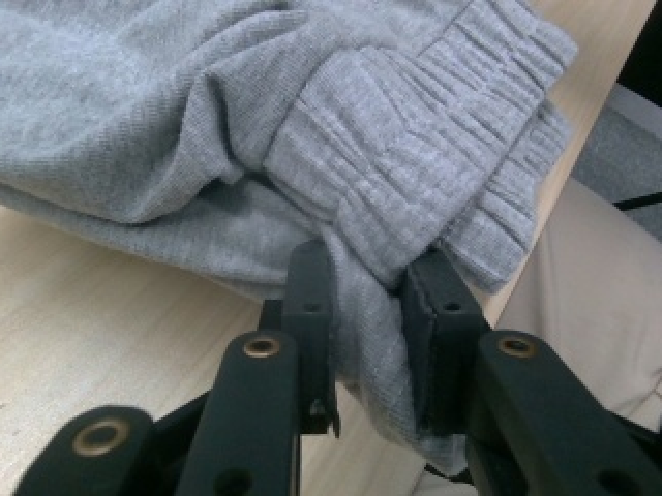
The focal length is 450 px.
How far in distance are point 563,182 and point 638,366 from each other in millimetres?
130

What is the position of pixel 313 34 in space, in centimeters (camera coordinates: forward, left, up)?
(9.3, 0.4, 4.5)

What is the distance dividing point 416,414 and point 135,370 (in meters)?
0.110

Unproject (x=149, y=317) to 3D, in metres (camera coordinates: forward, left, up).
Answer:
(0.164, 0.067, -0.026)

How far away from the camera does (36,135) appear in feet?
0.310

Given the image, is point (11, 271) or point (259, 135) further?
point (11, 271)

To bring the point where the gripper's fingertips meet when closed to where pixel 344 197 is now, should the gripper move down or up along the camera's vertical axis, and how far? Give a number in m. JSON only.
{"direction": "up", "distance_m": 0.018}

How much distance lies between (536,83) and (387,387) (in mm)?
81

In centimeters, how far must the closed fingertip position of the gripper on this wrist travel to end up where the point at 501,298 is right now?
11.2

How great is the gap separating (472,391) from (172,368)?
0.116m

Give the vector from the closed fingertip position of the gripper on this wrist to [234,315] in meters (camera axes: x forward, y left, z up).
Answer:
(0.058, 0.044, -0.018)

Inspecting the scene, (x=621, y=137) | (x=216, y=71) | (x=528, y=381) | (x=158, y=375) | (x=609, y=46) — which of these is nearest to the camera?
(x=528, y=381)

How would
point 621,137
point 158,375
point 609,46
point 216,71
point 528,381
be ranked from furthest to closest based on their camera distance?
point 621,137 > point 609,46 > point 158,375 > point 216,71 > point 528,381

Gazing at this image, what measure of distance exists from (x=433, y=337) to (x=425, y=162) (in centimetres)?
3.7

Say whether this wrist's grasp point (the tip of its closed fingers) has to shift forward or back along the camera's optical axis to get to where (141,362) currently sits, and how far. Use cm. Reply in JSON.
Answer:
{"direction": "forward", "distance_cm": 4.3}

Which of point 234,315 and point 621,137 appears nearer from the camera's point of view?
point 234,315

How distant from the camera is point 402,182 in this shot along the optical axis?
9.2cm

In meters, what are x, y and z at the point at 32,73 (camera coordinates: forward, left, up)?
(0.102, 0.069, 0.041)

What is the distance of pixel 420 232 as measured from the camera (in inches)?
3.57

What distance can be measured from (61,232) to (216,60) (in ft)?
0.380

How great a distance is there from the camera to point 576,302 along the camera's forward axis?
298mm

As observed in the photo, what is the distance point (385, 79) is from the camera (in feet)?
0.321

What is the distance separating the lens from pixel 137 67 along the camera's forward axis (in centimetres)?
10.7

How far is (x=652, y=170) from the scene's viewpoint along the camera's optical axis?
1.307 m

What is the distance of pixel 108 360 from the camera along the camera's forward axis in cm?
15.4

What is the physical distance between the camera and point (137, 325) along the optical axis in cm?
16.1

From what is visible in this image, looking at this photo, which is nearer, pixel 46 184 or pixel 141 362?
pixel 46 184
